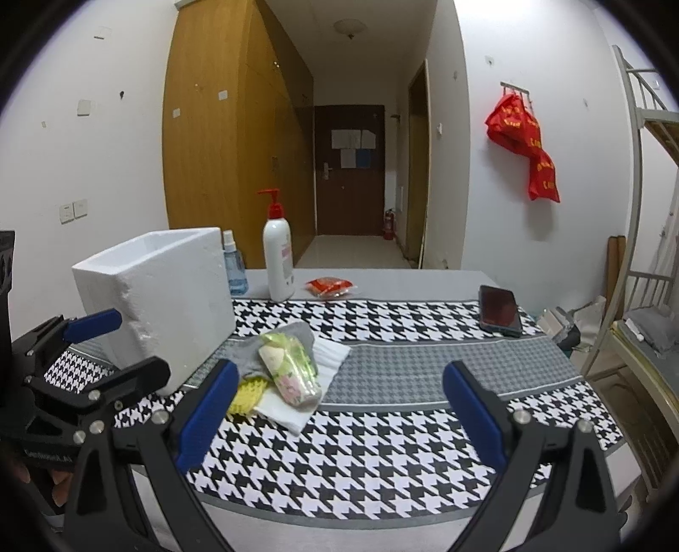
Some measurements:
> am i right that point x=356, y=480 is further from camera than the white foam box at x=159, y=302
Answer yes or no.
no
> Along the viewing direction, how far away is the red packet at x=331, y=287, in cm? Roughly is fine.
46 cm
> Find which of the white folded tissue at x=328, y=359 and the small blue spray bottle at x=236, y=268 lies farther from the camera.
the small blue spray bottle
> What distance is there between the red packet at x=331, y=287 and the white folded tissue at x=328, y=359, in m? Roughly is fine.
0.18 m
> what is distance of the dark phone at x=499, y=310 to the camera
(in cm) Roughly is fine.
39 cm
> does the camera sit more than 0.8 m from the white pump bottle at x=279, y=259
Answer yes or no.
no
